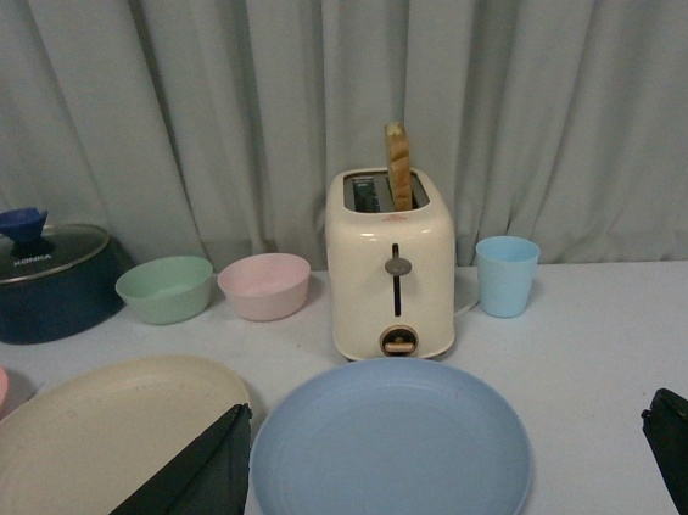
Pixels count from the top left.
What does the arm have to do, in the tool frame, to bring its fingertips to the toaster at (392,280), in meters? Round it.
0.01 m left, 0.15 m down, 0.33 m forward
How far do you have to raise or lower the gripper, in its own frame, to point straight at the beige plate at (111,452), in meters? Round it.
0.26 m down
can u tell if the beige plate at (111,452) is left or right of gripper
left
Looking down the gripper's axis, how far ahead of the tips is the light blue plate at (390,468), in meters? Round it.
about 0.20 m
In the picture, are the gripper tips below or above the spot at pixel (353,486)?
above
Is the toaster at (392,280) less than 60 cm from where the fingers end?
yes
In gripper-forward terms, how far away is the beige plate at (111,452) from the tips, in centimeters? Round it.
about 22 cm
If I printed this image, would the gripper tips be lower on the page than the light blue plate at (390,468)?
no
